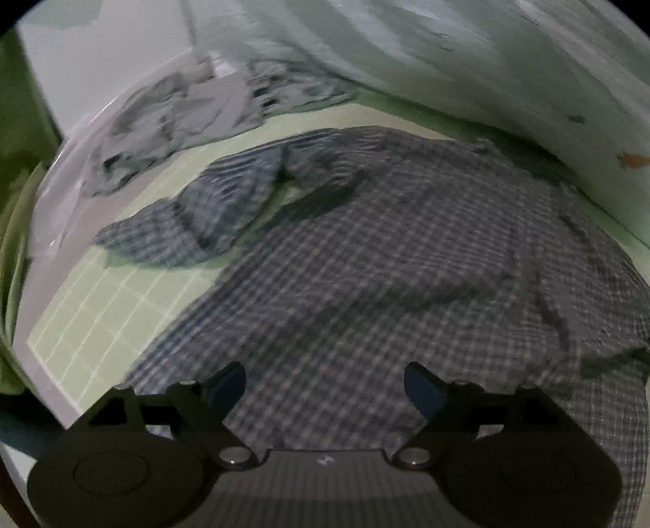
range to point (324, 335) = 9.9 inches.
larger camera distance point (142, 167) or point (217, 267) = Point (142, 167).
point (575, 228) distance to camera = 13.1 inches.
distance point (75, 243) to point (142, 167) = 6.0 inches.
